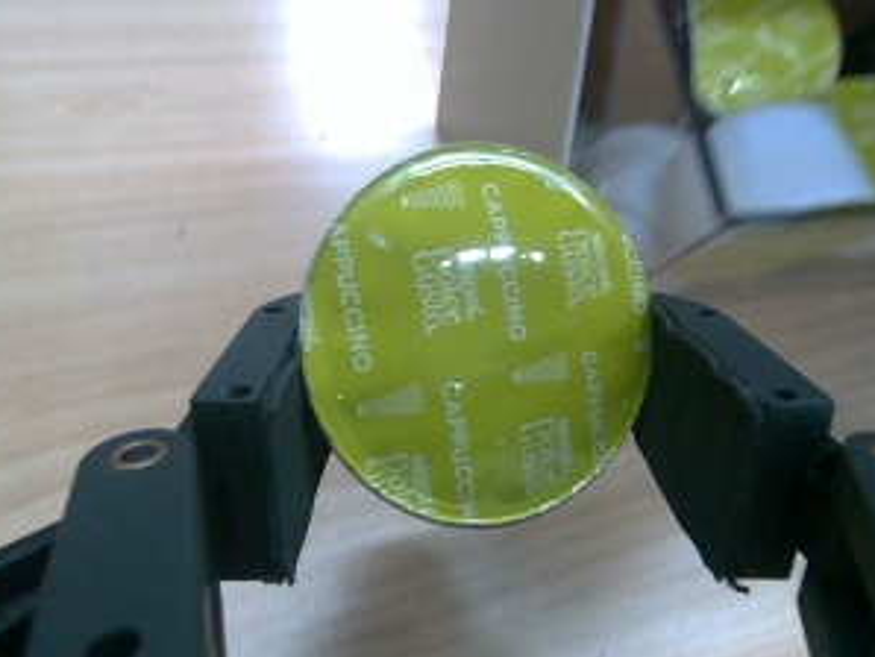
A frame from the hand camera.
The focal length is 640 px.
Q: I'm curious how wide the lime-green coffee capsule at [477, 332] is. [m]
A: ~0.045 m
